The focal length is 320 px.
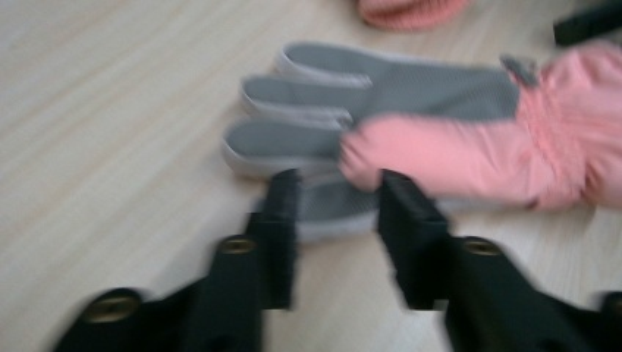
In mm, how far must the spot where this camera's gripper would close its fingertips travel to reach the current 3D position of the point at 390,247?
29

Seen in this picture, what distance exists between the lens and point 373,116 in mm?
157

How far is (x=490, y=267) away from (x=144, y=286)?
0.474ft

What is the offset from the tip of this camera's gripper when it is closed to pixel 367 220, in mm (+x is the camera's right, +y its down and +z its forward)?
(15, 12, 23)

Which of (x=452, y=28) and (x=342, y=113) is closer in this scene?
(x=342, y=113)

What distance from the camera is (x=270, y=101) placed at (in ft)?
0.539

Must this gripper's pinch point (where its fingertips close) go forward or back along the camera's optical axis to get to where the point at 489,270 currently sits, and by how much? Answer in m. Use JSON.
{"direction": "back", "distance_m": 0.052}

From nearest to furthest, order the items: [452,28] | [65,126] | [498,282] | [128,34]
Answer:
[498,282]
[65,126]
[128,34]
[452,28]

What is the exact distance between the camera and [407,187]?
3.63 inches

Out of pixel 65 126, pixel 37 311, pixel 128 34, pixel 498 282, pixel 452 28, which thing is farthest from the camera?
pixel 452 28

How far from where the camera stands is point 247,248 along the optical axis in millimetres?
71

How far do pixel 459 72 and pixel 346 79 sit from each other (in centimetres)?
6.0

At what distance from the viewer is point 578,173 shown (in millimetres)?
153

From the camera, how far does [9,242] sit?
0.489 ft

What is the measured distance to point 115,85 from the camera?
7.40 inches

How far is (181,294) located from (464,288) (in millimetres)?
58

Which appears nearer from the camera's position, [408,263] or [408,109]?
[408,263]

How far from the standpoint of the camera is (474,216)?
175mm

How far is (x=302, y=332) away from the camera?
0.478 feet

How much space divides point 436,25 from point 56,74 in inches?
9.94

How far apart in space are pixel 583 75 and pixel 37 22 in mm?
322

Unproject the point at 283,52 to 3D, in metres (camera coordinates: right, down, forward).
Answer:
(-0.015, -0.070, 0.180)

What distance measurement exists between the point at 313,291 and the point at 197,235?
0.207 feet

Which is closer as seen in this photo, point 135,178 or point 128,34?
point 135,178

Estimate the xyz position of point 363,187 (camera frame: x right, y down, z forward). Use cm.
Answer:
(2.1, 0.4, 13.0)

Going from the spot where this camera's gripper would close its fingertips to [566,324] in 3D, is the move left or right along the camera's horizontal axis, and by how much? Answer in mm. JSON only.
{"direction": "right", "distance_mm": 30}

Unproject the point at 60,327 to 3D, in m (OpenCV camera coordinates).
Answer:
(-0.109, 0.066, 0.137)
